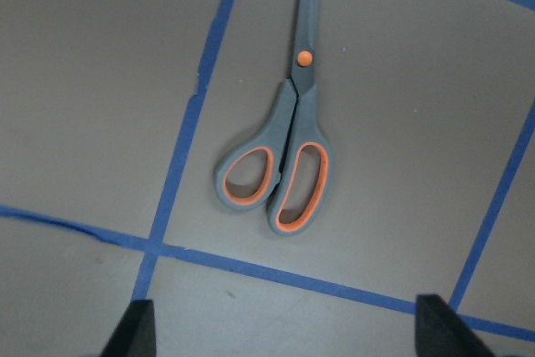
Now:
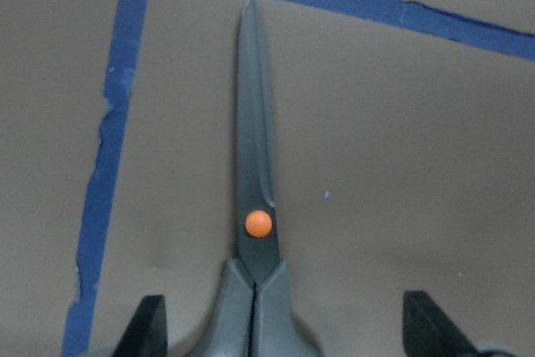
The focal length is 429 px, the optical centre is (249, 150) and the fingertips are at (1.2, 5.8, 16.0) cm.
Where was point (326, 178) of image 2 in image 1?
[345, 40]
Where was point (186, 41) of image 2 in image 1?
out of view
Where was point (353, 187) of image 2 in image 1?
[360, 47]
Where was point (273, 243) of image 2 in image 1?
[311, 71]
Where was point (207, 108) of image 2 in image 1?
out of view
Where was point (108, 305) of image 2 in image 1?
[211, 99]
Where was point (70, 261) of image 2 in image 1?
[195, 69]
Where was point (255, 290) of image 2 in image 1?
[297, 98]
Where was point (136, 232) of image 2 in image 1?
[233, 58]
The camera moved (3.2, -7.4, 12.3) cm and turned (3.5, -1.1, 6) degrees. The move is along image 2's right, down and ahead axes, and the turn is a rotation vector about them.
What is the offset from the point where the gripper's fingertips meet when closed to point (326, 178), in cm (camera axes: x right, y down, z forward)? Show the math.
Match in image 1: (345, 40)
Lens distortion: small
Corrected for the turn = (345, 40) rotated by (-3.5, 1.1, -6) degrees = (342, 57)
Parallax in y = 57 - 178 = -121 px
Pixels from centre = 57 - 150 = -93 px
Depth = (focal length × move down - pixels from centre × move ahead) / parallax = (429 × (-7.4) - (-93) × 12.3) / (-121) = (-3174.6 - (-1143.9)) / (-121) = -2030.7 / (-121) = 16.8 cm
Right of the camera = (x - centre x) × depth / focal length = (326 - 249) × 16.8 / 429 = 3.0 cm
Down from the camera = (y - centre y) × depth / focal length = (178 - 150) × 16.8 / 429 = 1.1 cm
From the fingertips = (right, down, depth) - fingertips = (3.0, 1.1, 16.8) - (1.2, 5.8, 16.0) = (1.8, -4.7, 0.8) cm
Is that point where the fingertips would close? no
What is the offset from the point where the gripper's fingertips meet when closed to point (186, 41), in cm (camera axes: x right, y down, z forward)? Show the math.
Match in image 1: out of view, so can't triangulate
Depth by eye ≈ 15.4 cm
Right of the camera = (x - centre x) × depth / focal length = (186 - 249) × 15.4 / 429 = -2.3 cm
Down from the camera = (y - centre y) × depth / focal length = (41 - 150) × 15.4 / 429 = -3.9 cm
From the fingertips = (right, down, depth) - fingertips = (-2.3, -3.9, 15.4) - (1.2, 5.8, 16.0) = (-3.5, -9.7, -0.6) cm
Is that point where the fingertips would close? no
